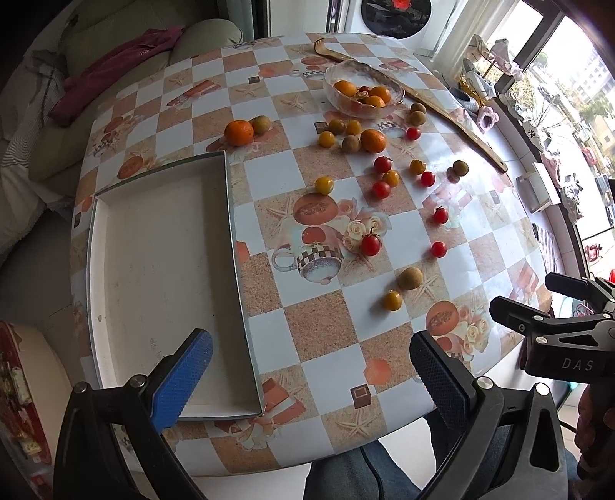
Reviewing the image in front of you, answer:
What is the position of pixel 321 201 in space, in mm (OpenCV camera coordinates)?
(14, -72, 274)

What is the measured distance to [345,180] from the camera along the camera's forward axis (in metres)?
0.283

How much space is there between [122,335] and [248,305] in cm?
17.4

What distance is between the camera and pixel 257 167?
0.917 ft

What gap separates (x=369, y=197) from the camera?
28.0cm

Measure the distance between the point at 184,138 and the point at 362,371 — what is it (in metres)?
0.395

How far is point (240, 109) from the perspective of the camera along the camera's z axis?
30.2 centimetres

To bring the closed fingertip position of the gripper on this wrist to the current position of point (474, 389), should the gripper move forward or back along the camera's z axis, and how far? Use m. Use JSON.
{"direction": "back", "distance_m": 0.071}

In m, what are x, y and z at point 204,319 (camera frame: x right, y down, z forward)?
(-0.112, 0.060, 0.231)

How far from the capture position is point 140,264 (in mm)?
238

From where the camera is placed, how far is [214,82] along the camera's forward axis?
1.039ft

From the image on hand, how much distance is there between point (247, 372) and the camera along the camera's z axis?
0.733 feet

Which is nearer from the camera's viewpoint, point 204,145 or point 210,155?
point 210,155

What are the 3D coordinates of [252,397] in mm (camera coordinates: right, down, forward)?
(-61, 143, 218)

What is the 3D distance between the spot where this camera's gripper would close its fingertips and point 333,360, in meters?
0.128

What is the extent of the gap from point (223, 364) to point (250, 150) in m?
0.264

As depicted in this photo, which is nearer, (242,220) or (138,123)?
(242,220)

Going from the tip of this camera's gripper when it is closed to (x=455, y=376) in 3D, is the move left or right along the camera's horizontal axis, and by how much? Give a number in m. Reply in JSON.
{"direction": "right", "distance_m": 0.054}

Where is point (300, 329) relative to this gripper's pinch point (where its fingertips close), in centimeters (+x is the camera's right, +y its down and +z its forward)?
(-0.9, 3.5, 11.1)

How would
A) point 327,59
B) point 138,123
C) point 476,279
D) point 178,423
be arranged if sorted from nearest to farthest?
point 178,423
point 476,279
point 138,123
point 327,59

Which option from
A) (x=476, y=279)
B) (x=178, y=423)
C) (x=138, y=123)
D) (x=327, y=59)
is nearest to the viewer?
(x=178, y=423)

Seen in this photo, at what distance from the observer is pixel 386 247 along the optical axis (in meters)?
0.267

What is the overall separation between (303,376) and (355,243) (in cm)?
15.7

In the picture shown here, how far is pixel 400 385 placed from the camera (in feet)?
0.747

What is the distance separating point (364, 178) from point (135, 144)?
37.3 centimetres

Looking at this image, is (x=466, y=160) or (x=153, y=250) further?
(x=466, y=160)

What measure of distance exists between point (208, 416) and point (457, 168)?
0.454m
